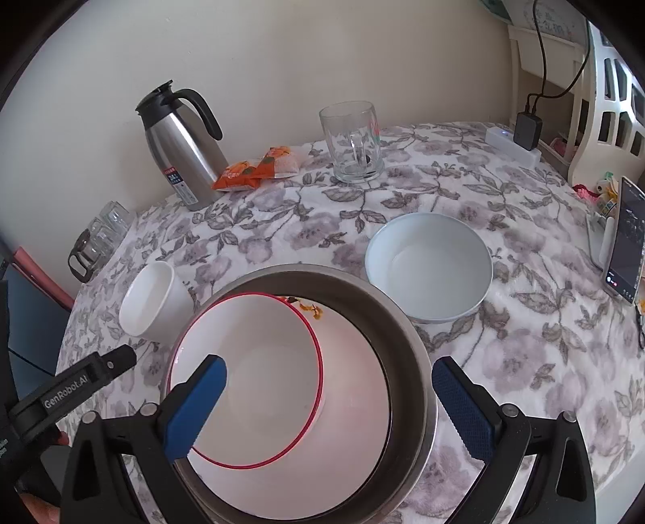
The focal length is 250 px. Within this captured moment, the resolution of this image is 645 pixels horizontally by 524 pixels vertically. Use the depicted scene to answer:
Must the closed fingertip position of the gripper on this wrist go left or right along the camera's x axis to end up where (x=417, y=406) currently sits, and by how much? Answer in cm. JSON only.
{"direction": "right", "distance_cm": 5.4}

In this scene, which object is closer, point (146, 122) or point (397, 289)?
point (397, 289)

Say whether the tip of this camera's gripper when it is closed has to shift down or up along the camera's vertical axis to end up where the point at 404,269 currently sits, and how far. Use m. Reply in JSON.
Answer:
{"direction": "up", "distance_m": 0.051}

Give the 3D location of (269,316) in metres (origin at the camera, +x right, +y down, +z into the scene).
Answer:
(-0.042, 0.023, 0.173)

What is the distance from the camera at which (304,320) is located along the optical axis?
0.14m

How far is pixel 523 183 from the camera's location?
0.921ft

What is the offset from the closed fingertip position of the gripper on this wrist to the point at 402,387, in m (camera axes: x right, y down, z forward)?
(0.047, 0.029, 0.014)

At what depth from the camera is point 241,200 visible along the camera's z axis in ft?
1.35

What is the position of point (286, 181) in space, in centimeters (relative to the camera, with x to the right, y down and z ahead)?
(-7.0, -17.5, 39.6)

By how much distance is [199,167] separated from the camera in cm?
38.7

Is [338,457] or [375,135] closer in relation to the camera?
[338,457]

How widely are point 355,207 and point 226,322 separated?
0.23 metres

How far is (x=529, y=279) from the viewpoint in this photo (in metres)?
0.21

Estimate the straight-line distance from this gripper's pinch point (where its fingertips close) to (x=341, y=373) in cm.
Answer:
4.7

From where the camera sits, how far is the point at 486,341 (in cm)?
19.3

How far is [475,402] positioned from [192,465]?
207mm

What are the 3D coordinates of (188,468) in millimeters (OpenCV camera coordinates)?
(-116, 154, 139)

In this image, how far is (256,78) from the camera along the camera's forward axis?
1.212ft

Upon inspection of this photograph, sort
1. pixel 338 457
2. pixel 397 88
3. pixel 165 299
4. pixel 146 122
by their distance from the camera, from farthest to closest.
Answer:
pixel 397 88
pixel 146 122
pixel 165 299
pixel 338 457

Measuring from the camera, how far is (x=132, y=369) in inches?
10.97

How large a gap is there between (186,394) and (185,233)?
1.366ft

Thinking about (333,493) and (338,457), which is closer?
(333,493)

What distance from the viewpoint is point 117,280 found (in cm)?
42.1

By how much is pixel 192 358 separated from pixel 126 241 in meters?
0.58

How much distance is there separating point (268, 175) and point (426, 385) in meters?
0.40

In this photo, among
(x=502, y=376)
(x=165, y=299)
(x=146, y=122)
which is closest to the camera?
(x=502, y=376)

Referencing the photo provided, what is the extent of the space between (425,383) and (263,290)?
0.514 feet
